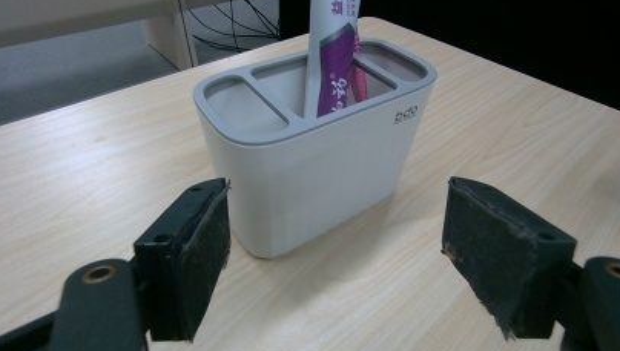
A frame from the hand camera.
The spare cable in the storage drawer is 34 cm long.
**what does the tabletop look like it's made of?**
It looks like light wood or a wood-grain laminate.

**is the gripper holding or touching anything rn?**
No, the jaws are open and nothing is between them.

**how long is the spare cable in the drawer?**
The spare cable is 34 cm long.

**How far back from the lens is the holder at (312, 158)? A rough figure will do. Spell it out.**
nineteen centimetres

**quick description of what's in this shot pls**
A white holder with a grey divided top stands on a table with a purple and white tube and something pink in it, and two black gripper jaws are in the foreground.

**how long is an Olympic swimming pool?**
An Olympic swimming pool is 50 m long.

